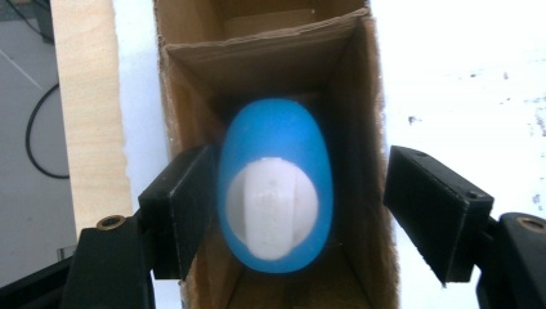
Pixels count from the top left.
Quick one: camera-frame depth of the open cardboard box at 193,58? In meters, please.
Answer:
0.139 meters
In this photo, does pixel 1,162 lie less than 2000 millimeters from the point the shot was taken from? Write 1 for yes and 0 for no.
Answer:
1
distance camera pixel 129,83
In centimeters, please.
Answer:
31.5 centimeters
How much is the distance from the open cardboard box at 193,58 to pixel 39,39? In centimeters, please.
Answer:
129.3 centimeters
